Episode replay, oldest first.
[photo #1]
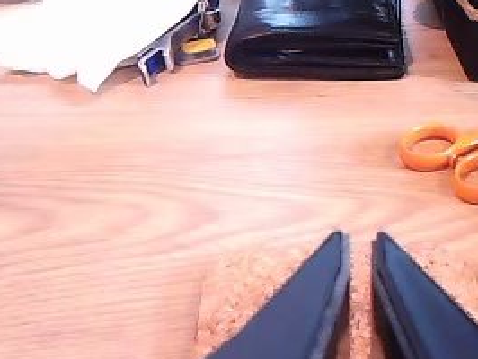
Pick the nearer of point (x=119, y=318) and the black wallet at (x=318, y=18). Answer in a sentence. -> The closer one is point (x=119, y=318).
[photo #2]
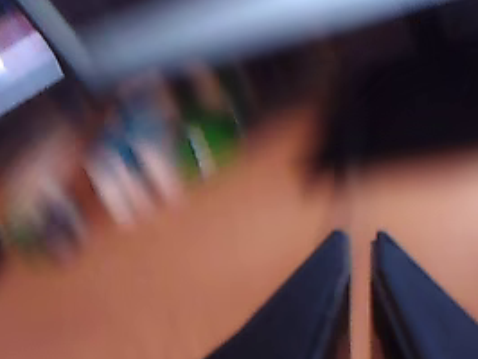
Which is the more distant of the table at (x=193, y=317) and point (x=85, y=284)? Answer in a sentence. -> Point (x=85, y=284) is deeper.
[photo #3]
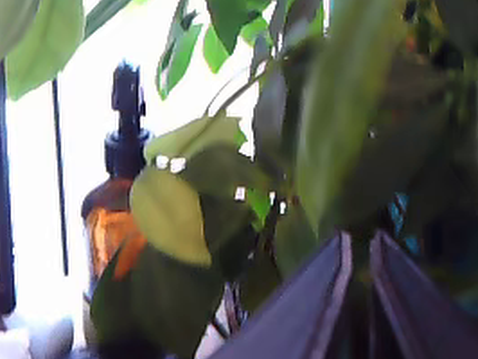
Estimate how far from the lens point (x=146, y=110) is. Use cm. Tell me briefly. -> About 50 cm.
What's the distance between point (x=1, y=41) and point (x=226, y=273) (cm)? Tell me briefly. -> Just about 16 cm.
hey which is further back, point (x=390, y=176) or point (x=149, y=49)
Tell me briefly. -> Looks like point (x=149, y=49).
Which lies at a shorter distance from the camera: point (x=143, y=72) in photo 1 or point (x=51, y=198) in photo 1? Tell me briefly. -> Looks like point (x=51, y=198) in photo 1.
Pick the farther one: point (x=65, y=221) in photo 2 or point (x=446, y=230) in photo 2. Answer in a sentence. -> Point (x=65, y=221) in photo 2 is deeper.
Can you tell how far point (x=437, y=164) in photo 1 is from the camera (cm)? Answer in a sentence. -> The camera is 35 cm from point (x=437, y=164) in photo 1.
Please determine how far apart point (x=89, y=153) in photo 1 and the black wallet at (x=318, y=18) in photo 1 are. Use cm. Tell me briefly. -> About 13 cm apart.
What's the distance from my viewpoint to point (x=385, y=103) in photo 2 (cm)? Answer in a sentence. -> That's 65 cm.
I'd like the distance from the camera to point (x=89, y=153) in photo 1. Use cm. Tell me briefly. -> 38 cm from the camera.
